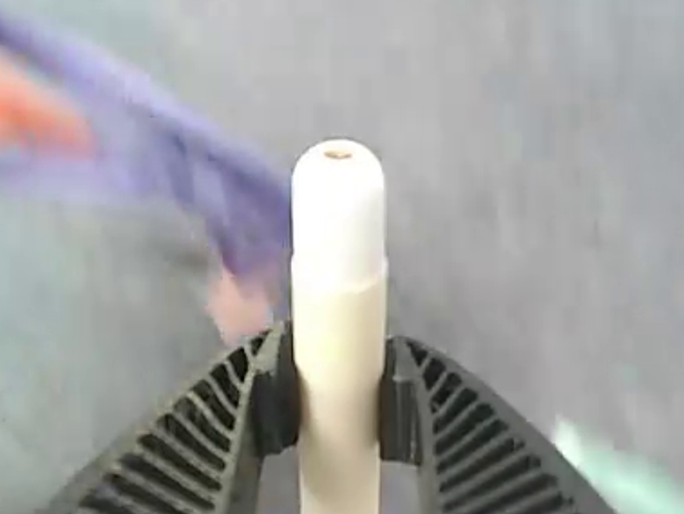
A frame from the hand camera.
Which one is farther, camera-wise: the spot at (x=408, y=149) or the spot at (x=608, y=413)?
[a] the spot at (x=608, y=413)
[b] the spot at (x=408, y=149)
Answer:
b
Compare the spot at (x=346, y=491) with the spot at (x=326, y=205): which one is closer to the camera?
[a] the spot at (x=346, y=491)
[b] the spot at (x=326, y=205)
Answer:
b
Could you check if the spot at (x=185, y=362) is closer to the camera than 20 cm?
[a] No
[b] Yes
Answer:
a
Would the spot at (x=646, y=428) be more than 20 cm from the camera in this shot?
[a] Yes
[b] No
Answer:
a
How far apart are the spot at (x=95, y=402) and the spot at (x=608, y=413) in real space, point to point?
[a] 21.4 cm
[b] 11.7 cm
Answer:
a
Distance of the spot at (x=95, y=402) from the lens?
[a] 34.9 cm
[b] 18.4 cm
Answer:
a
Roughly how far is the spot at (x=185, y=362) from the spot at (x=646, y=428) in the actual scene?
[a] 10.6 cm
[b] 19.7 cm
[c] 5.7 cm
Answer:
b
